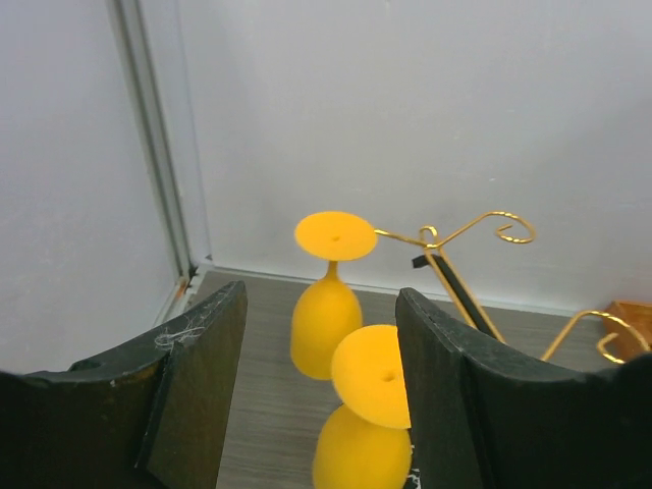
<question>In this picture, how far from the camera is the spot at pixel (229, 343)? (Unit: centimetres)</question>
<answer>Its depth is about 12.4cm.</answer>
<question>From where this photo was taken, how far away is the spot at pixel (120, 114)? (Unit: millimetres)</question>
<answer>Roughly 502mm.</answer>
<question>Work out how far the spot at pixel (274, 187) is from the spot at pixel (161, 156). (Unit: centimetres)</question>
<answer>17.1cm or so.</answer>
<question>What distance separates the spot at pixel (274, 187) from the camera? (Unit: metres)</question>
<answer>I'd say 0.621m.</answer>
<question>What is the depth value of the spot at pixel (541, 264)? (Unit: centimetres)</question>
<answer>Looks like 65.7cm.</answer>
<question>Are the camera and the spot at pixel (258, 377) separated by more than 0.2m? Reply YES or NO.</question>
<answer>YES</answer>
